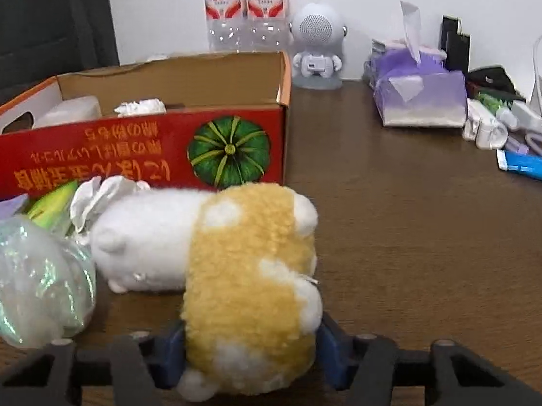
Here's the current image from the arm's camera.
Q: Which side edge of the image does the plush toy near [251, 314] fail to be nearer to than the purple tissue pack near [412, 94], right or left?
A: right
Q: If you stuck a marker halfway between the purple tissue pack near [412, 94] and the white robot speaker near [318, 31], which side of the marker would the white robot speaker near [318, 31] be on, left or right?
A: left
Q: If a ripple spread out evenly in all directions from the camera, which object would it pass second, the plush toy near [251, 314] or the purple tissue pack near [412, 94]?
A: the purple tissue pack
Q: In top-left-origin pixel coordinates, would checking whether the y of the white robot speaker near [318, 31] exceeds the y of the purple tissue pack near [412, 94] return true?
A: no
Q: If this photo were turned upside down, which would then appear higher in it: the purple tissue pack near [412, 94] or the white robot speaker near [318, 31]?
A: the purple tissue pack
